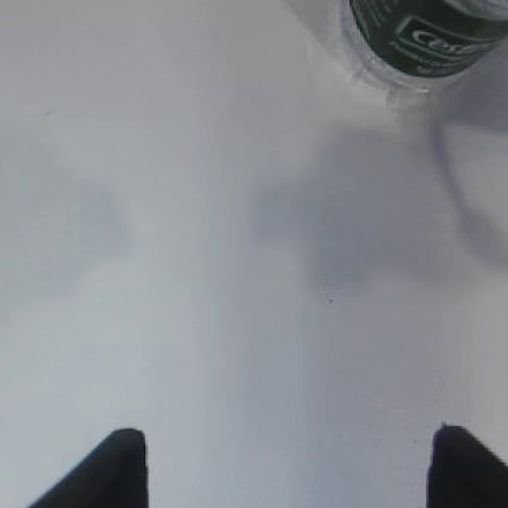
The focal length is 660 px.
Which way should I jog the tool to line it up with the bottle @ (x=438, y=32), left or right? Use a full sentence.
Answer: To line up with the bottle @ (x=438, y=32), the gripper must shift right.
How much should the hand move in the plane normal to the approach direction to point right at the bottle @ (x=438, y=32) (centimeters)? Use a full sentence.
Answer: Aligning the claw with the bottle @ (x=438, y=32) in the gripper's frame takes 4.7 cm to the right and 7.6 cm up.
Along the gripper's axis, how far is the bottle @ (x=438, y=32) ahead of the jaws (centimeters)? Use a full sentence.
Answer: Counting only the direction the gripper points, the bottle @ (x=438, y=32) is ahead of the jaw tips by 12.1 cm.
